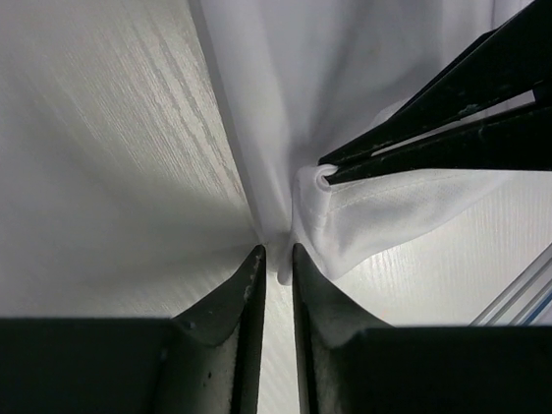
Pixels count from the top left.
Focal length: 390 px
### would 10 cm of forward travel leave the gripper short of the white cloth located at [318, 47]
No

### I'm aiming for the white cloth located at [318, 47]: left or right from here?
right

